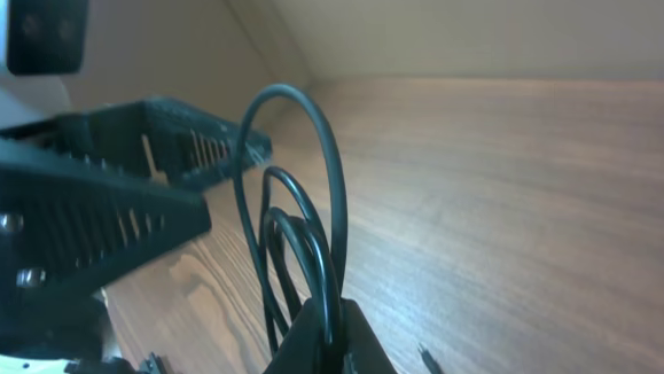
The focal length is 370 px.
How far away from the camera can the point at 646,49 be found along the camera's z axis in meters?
0.503

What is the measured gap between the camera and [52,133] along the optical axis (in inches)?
6.85

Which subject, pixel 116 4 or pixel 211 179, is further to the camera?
pixel 116 4

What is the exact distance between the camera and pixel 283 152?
88.8 centimetres

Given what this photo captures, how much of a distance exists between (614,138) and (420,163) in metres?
0.265

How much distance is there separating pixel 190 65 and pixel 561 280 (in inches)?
34.84

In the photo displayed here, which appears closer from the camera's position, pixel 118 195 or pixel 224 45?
pixel 118 195

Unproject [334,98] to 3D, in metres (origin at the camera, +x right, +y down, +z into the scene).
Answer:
(0.006, -0.230, 0.960)

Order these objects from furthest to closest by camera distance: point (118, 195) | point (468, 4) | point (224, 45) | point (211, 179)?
point (224, 45) → point (468, 4) → point (211, 179) → point (118, 195)

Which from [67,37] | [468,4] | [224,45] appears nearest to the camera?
[67,37]

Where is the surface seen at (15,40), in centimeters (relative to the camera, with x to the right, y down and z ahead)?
(-12.6, -5.8, 14.7)

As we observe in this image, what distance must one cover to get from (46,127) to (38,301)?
0.088 meters

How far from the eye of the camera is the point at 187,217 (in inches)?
5.04

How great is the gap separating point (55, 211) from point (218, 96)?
90.3cm

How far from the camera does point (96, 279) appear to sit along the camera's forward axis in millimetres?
130

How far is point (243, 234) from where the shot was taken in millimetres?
729

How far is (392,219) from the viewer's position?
0.567 meters

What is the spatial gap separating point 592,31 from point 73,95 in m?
0.974

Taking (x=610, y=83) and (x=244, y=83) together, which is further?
(x=244, y=83)

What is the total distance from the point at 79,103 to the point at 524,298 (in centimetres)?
91.1

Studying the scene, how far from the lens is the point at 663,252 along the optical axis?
1.191ft

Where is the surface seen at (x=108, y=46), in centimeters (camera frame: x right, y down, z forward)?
(-49.4, -31.1, 81.1)

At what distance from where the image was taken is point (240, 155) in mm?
217
